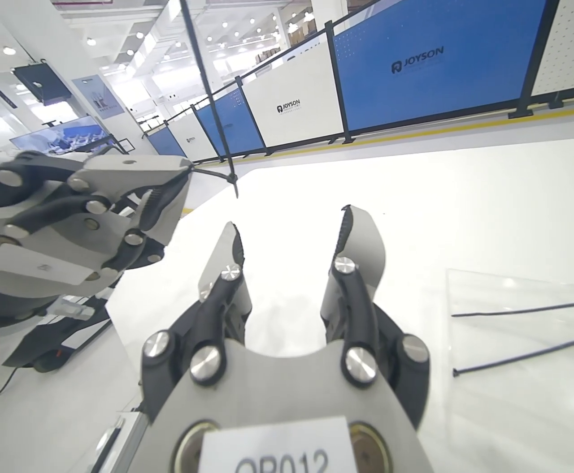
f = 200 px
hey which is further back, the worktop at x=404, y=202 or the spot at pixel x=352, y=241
worktop at x=404, y=202

